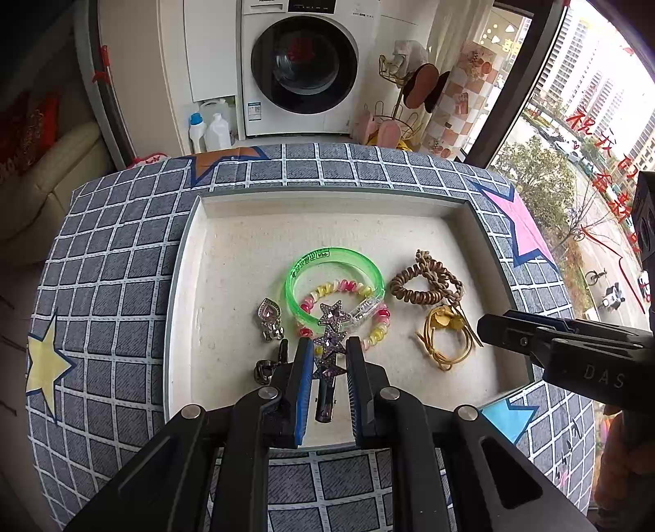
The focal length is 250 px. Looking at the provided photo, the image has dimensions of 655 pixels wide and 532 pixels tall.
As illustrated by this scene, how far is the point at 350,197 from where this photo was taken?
23.6cm

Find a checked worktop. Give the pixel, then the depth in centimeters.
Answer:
(123,254), 20.2 centimeters

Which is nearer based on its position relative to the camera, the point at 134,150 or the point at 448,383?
the point at 448,383

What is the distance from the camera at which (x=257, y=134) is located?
1165 millimetres

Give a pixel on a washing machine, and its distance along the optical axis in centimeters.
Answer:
(305,66), 77.8 centimeters

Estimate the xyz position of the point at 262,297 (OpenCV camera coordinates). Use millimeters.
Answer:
(-55, 14, 199)

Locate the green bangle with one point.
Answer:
(334, 282)

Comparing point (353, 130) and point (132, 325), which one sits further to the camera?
point (353, 130)

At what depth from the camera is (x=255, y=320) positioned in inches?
7.46

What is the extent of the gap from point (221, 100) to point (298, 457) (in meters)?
1.40

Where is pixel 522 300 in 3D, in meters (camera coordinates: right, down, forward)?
(0.224, 0.024, 0.232)

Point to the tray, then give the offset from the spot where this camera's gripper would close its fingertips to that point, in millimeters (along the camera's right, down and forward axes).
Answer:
[229,254], offset (-90, -58, 85)

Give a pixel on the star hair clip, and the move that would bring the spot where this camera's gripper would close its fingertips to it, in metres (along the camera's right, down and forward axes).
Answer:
(330, 327), offset (0.000, -0.010, 0.000)

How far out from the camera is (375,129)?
1.06 metres

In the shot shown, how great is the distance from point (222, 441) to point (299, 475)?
12.0 cm

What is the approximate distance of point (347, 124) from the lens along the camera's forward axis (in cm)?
118.9

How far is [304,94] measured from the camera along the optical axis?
0.90 meters

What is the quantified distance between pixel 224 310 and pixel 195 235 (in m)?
0.07

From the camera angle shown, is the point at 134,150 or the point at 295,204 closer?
the point at 295,204

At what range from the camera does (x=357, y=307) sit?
0.18 m

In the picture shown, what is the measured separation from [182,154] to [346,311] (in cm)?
111.9

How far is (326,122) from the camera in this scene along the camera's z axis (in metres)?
1.16
